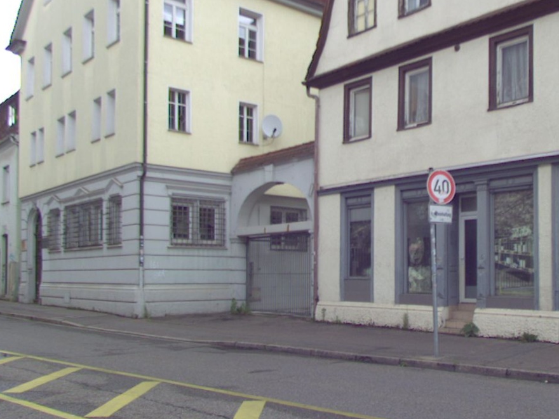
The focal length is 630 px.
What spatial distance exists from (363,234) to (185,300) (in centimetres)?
665

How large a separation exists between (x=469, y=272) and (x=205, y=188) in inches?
381

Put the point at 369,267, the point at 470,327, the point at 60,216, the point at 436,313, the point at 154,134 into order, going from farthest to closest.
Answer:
the point at 60,216, the point at 154,134, the point at 369,267, the point at 436,313, the point at 470,327

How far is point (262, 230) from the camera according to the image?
20.0 meters

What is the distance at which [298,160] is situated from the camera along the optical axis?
18623 mm

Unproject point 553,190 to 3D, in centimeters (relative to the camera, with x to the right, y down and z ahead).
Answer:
(540, -38, 1205)

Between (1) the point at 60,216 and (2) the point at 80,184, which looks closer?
(2) the point at 80,184

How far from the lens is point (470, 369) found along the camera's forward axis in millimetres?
9558

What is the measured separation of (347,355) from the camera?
1126cm

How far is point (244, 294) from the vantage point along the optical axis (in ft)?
69.6

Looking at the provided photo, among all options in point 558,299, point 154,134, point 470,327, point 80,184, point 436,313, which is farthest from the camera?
point 80,184

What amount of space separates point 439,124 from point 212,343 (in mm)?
6999

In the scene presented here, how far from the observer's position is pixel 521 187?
41.8ft

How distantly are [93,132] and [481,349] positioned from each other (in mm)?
15782

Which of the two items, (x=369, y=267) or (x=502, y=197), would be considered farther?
(x=369, y=267)

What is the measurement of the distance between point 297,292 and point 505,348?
12048mm

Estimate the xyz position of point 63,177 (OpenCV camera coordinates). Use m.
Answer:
(-7.83, -1.09, 24.48)

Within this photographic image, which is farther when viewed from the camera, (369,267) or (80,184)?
(80,184)

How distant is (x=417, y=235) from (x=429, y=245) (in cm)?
45

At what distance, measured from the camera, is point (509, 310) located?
1262cm

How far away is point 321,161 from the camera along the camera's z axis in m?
17.8

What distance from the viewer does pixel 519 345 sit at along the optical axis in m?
11.6

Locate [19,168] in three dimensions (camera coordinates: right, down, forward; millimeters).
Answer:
(-11140, -1662, 29064)
